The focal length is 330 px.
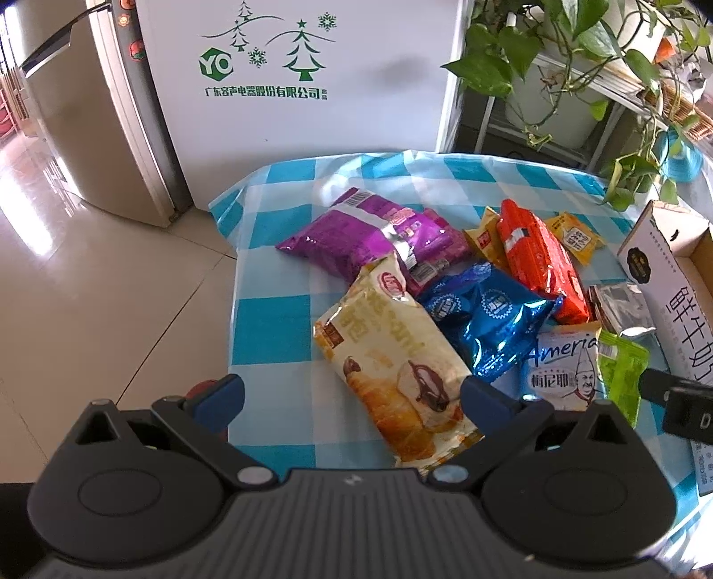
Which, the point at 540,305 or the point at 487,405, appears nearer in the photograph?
the point at 487,405

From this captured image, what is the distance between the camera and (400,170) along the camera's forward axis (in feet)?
1.23

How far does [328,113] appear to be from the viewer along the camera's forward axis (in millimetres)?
404

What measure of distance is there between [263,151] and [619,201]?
56.2cm

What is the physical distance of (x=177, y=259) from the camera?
65.8 cm

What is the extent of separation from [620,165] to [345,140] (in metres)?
0.38

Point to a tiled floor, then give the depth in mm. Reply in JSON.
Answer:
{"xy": [89, 290], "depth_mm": 614}

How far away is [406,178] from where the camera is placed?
36.0cm

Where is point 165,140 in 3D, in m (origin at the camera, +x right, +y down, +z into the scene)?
(-0.405, -0.343, 0.576)

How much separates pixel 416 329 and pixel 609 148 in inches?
24.07

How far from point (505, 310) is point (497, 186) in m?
0.25

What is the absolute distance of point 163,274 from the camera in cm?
63.6

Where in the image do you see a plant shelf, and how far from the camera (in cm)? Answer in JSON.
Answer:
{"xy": [579, 67], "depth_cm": 24.8}

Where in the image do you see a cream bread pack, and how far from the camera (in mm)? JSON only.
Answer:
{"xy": [392, 365], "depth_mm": 169}

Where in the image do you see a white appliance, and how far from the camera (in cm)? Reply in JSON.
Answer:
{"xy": [303, 76], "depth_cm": 36.6}

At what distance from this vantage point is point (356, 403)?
20.1 centimetres

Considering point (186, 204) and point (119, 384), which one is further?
point (186, 204)

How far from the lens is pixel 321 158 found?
0.39 metres

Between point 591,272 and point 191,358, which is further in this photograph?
point 191,358

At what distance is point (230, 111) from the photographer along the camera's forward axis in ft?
1.48

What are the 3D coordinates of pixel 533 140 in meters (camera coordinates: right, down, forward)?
(0.215, -0.190, 0.321)

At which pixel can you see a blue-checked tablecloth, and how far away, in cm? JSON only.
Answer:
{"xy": [272, 330], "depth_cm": 23.4}
